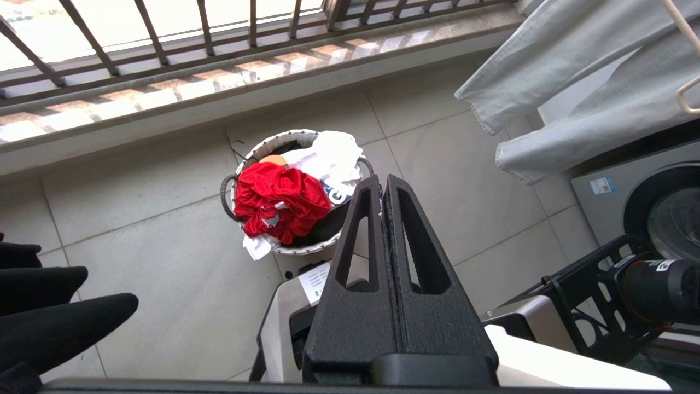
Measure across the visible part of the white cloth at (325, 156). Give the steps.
Real size ≈ 16.0 cm
Endpoints: (315, 178), (338, 132)
Apparent size = √((338 - 315)² + (178 - 132)²) = 51 px
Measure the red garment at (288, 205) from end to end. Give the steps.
Real size ≈ 25.1 cm
Endpoints: (235, 194), (326, 214)
Apparent size = √((326 - 235)² + (214 - 194)²) = 93 px
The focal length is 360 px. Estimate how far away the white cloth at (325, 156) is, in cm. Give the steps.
Depth = focal length · real size / apparent size = 360 · 16.0 / 51 = 112.9 cm
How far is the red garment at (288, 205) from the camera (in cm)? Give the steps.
Depth = focal length · real size / apparent size = 360 · 25.1 / 93 = 97.2 cm
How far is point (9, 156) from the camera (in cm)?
99.0
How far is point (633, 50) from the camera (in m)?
0.742
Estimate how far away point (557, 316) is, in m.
0.518
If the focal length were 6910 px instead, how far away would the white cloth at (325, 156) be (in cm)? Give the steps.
Depth = focal length · real size / apparent size = 6910 · 16.0 / 51 = 2167.8 cm
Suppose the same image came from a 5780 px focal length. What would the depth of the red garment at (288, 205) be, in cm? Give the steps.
Depth = focal length · real size / apparent size = 5780 · 25.1 / 93 = 1560.0 cm
